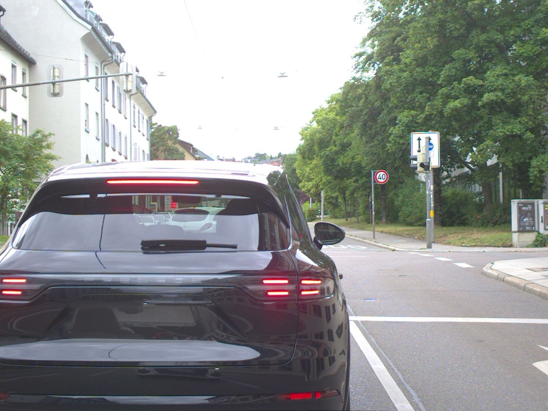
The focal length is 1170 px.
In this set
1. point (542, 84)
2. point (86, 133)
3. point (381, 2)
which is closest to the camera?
point (542, 84)

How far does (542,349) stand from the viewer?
37.8ft

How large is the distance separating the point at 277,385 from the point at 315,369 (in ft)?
0.61

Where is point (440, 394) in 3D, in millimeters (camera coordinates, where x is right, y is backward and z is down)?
(1256, -8816, 1414)

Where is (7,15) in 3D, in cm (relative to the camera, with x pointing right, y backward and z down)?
(-1453, -6413, -1031)

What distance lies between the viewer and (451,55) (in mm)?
43968

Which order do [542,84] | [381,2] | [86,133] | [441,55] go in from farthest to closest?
1. [86,133]
2. [381,2]
3. [441,55]
4. [542,84]

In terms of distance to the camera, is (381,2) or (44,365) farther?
(381,2)

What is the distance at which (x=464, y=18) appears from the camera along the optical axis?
139 feet

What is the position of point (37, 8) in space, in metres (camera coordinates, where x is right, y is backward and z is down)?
(-13.82, -68.73, -11.44)

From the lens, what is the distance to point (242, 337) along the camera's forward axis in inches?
207

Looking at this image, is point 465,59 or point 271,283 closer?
point 271,283

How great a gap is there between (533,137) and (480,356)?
30064 mm

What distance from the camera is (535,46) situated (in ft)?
136

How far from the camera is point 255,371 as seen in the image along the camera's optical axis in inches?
217

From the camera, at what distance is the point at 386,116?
56.2 meters

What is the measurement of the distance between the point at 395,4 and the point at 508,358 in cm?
3689

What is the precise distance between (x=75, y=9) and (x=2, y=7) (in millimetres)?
6196

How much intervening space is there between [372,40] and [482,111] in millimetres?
19695

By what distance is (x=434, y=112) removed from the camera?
144ft

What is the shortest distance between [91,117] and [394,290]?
2055 inches

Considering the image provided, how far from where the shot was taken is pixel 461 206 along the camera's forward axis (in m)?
60.8

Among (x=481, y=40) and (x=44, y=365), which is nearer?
(x=44, y=365)
